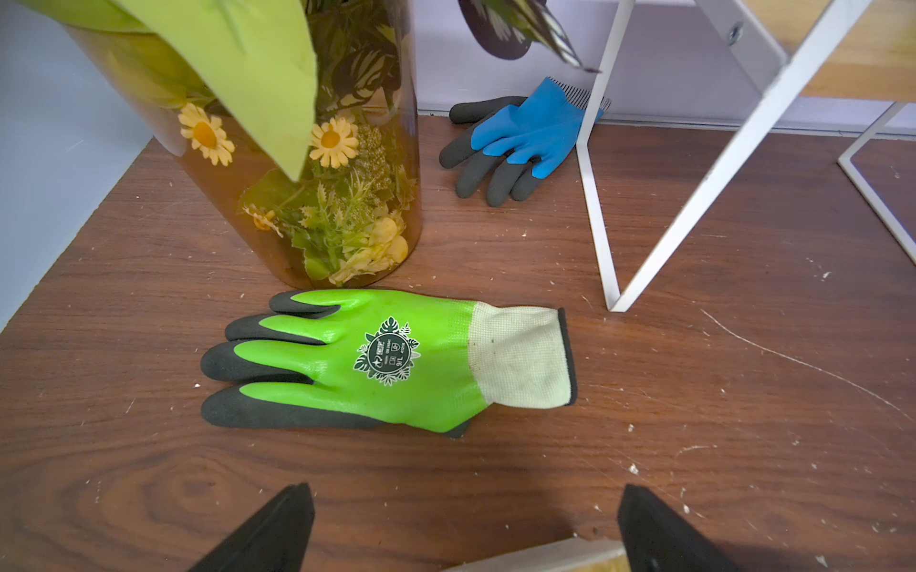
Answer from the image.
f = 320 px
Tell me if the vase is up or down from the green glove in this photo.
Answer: up
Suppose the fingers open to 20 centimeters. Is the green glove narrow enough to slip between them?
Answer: Yes.
